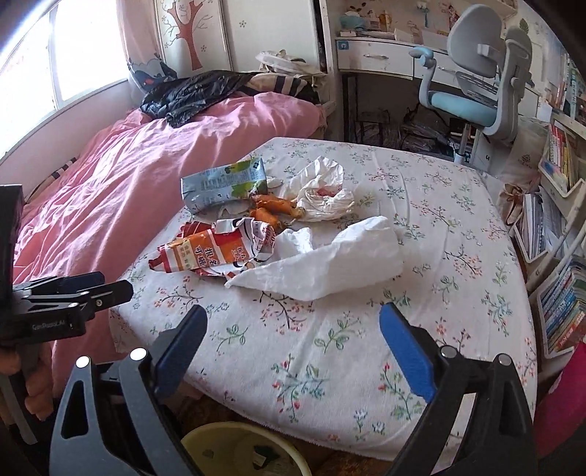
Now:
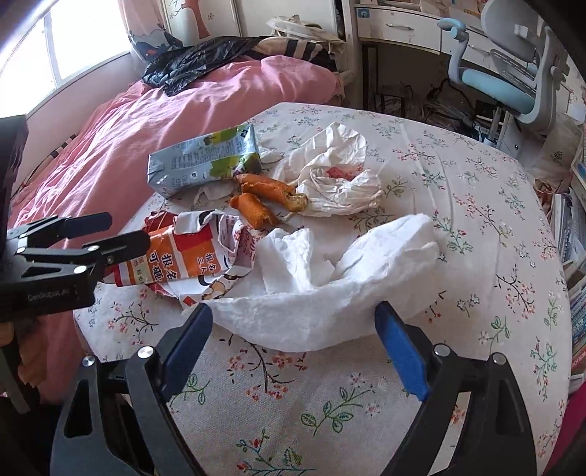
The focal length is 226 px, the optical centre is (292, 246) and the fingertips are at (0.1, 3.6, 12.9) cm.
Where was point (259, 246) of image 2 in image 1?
[277, 239]
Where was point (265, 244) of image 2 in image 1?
[280, 238]
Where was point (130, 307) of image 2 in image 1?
[176, 289]
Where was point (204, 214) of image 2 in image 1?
[236, 220]
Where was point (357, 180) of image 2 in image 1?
[337, 196]
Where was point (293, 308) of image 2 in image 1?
[304, 262]
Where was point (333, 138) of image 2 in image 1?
[319, 168]
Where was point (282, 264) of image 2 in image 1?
[293, 248]
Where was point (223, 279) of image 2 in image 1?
[253, 261]
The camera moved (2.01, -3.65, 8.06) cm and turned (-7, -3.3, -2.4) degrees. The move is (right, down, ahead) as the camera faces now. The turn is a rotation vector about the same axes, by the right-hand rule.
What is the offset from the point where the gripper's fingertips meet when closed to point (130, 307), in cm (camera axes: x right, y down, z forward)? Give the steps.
In image 1: (176, 289)
Lens distortion: too large to triangulate
Depth ≈ 14.7 cm
Right of the camera ≈ -13.4 cm
Down from the camera ≈ 5.0 cm
Offset = (right, down, depth) − fingertips = (-13.4, 5.0, 14.7) − (0.1, 3.6, 12.9) = (-13.5, 1.4, 1.8) cm
Would the fingertips close on that exact spot? no
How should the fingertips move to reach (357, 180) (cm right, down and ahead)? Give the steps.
In image 1: (337, 196)
Lens distortion: too large to triangulate
Depth ≈ 17.0 cm
Right of the camera ≈ 5.1 cm
Down from the camera ≈ -5.3 cm
Offset = (right, down, depth) − fingertips = (5.1, -5.3, 17.0) − (0.1, 3.6, 12.9) = (5.0, -8.9, 4.1) cm
Would the fingertips close on that exact spot? no
